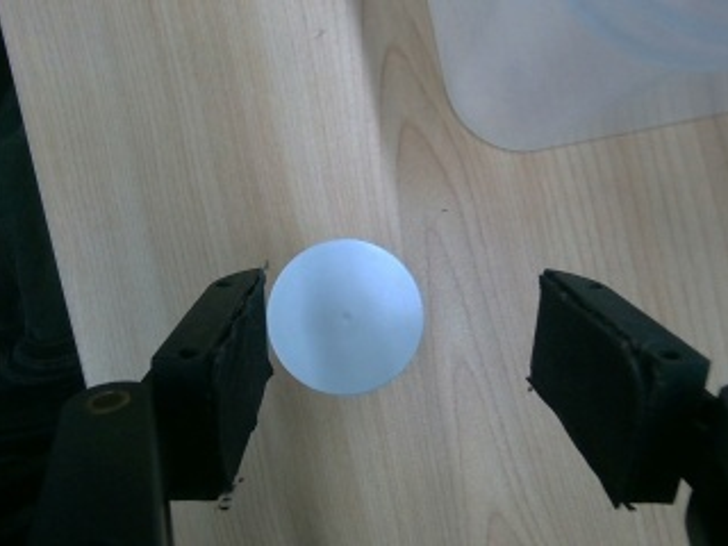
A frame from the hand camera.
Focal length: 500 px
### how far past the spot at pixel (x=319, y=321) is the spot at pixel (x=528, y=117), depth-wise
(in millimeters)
26

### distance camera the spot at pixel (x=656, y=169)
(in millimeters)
185

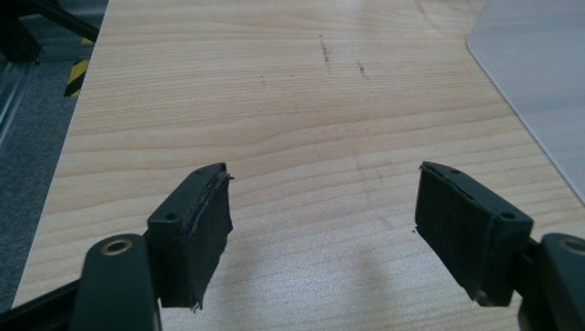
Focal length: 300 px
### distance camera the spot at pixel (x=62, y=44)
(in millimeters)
1182

